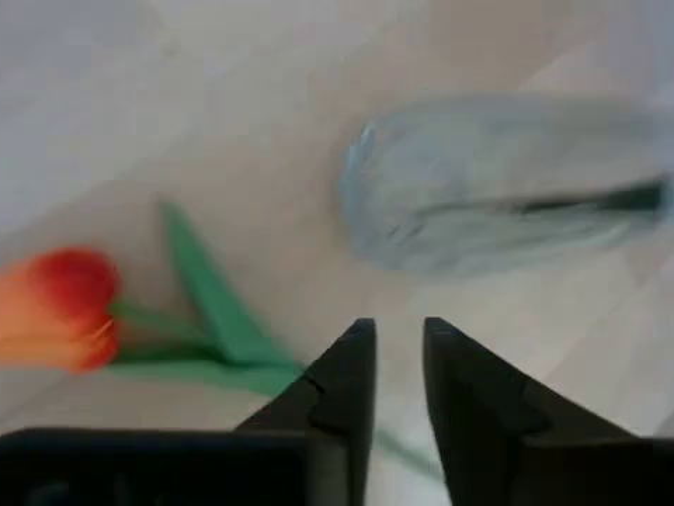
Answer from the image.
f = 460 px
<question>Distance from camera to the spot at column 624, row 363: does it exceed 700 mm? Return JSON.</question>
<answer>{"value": false}</answer>
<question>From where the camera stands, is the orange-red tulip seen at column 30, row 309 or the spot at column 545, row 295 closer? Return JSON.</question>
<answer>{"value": "orange-red tulip seen at column 30, row 309"}</answer>
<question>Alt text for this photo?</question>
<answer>A blurry view past dark gripper jaws of an artificial-looking tulip and a translucent, rounded object on a pale surface.</answer>
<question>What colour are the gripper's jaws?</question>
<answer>Black</answer>
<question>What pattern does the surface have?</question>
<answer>It has a faint, pale wood-like pattern with diagonal lines.</answer>
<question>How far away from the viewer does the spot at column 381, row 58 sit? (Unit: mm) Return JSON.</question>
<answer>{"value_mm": 204}</answer>
